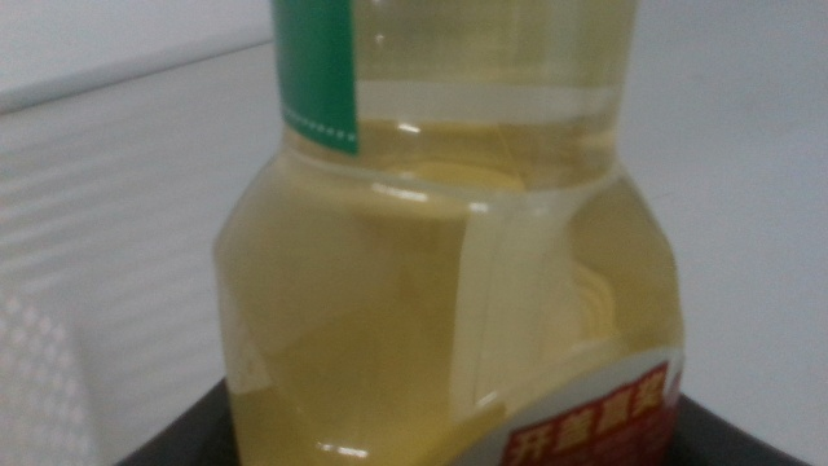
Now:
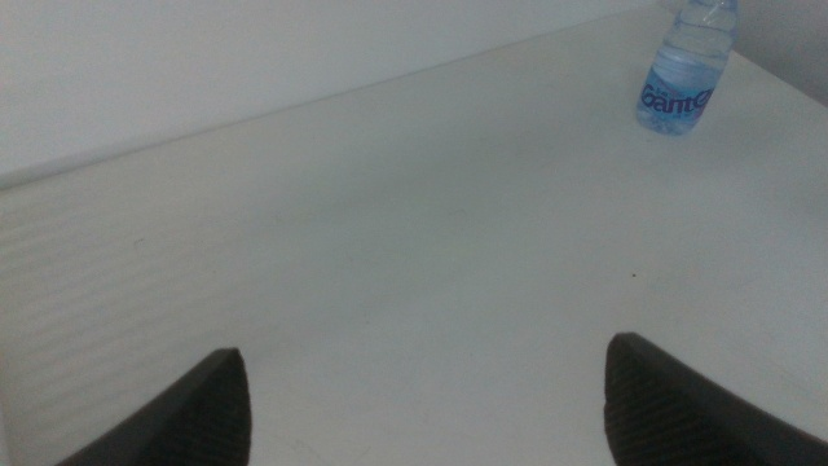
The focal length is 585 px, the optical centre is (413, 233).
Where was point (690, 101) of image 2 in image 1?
out of view
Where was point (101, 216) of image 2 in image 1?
[205, 148]
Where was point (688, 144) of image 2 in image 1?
out of view
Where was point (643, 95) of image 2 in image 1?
out of view
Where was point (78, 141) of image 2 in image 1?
[172, 39]
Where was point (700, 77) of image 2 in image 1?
out of view
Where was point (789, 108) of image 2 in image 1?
out of view
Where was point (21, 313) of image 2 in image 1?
[117, 285]
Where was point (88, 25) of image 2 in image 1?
out of view
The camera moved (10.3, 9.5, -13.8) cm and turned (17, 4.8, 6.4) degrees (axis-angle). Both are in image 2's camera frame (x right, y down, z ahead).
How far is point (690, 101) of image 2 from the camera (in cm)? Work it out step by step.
In image 1: out of view, so can't triangulate
Depth by eye ≈ 57.8 cm
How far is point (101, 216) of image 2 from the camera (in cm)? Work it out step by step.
In image 1: (205, 148)
Lens distortion: small
With the camera's turn undone = (205, 148) rotated by (-17, -4.8, -6.4) degrees = (147, 350)
Shift in y = 350 - 216 = 134 px
Pixels from centre = 350 - 233 = 117 px
Depth = (focal length * move down - pixels from centre * move ahead) / shift = (585 * 9.5 - 117 * (-13.8)) / 134 = (5557.5 - (-1614.6)) / 134 = 7172.1 / 134 = 53.5 cm
